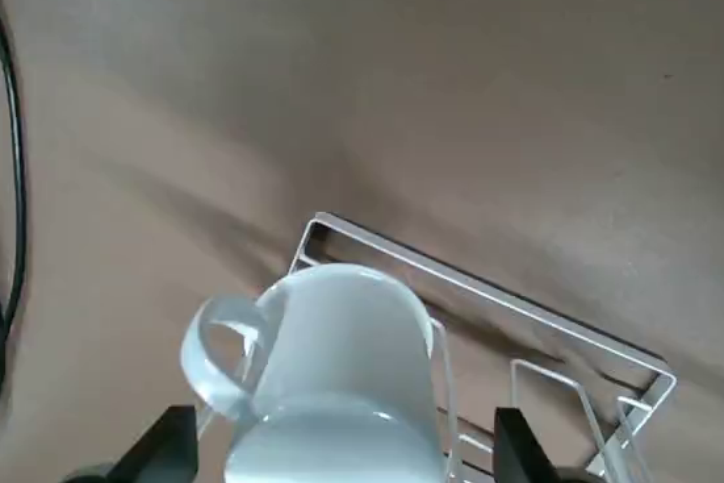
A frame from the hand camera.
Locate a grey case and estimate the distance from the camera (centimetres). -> Grey case not found
displacement to the white cup seen at (333, 415), fingertip origin, gripper axes
Use centimetres. -> left by 0.4, up by 0.4, back by 0.9
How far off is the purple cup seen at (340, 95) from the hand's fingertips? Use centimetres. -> Purple cup not found
What forward advance puts the fingertips level with the cup rack seen at (561, 321)? Use centimetres. -> 14.3
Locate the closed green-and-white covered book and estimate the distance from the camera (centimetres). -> Closed green-and-white covered book not visible
